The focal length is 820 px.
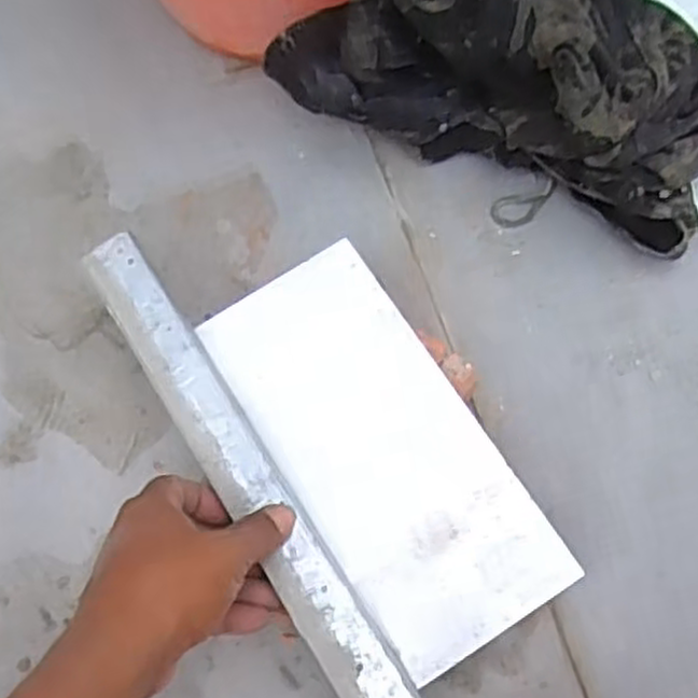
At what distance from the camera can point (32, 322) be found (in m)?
0.581

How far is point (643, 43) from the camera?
0.515m

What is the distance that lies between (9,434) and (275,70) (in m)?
0.301

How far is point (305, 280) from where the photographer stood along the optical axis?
0.517 m

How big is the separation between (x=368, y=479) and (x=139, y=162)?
0.304 metres

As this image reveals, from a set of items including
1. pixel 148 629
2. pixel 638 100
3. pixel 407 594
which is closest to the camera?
pixel 148 629

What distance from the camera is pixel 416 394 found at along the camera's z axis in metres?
0.484

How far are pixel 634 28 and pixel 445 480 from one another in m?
0.306

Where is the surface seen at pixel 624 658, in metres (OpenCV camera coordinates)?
(0.167, 0.188, 0.481)

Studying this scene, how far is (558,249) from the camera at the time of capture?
1.882 ft

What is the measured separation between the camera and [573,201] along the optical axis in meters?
0.579

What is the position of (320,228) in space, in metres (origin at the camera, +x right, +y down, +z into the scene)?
(-0.020, -0.084, 0.591)

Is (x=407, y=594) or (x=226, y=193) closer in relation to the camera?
(x=407, y=594)

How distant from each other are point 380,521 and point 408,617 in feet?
0.180

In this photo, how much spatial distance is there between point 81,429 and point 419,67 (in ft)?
1.081

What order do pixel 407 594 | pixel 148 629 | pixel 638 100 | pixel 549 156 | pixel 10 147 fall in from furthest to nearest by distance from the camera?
1. pixel 10 147
2. pixel 549 156
3. pixel 638 100
4. pixel 407 594
5. pixel 148 629

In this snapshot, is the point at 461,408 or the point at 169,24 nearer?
the point at 461,408

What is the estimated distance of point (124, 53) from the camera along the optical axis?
0.638 m

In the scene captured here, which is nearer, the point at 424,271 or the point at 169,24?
the point at 424,271

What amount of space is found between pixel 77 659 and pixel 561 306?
14.97 inches

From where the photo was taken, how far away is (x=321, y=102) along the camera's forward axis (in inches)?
21.89

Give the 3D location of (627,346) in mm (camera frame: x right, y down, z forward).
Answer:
(188, -2, 548)

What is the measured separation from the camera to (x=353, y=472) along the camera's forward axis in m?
0.472
